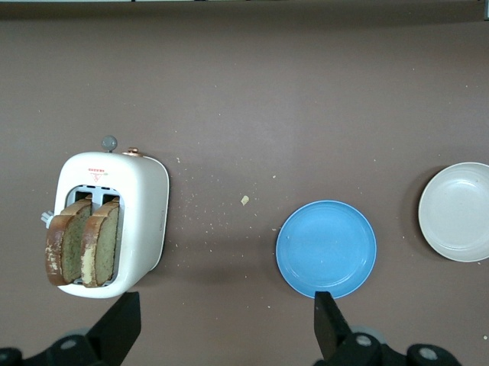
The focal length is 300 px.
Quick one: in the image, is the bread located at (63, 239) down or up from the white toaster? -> down
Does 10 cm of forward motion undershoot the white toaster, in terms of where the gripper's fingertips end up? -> yes
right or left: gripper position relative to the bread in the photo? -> right
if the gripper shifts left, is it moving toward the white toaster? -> yes
